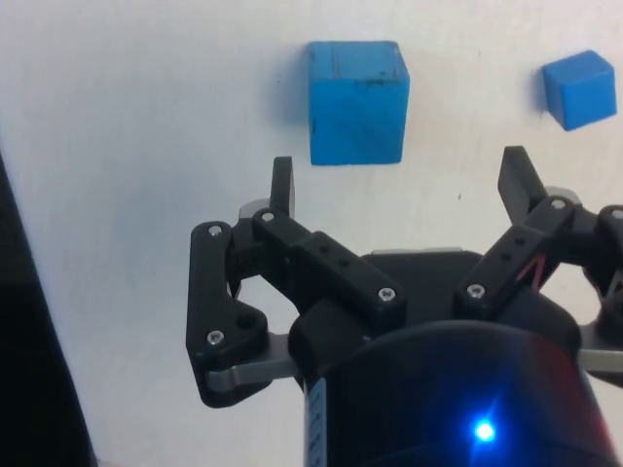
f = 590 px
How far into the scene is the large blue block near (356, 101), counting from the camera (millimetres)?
Somewhere near 300 millimetres.

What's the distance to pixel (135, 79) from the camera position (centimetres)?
Close to 34.9 centimetres.

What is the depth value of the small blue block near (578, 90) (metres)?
0.326 metres, roughly.

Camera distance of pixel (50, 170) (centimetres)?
I'd estimate 38.4 centimetres.

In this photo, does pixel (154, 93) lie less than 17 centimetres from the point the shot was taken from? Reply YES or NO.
NO

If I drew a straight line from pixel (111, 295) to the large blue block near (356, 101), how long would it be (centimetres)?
They're about 25.5 centimetres apart.

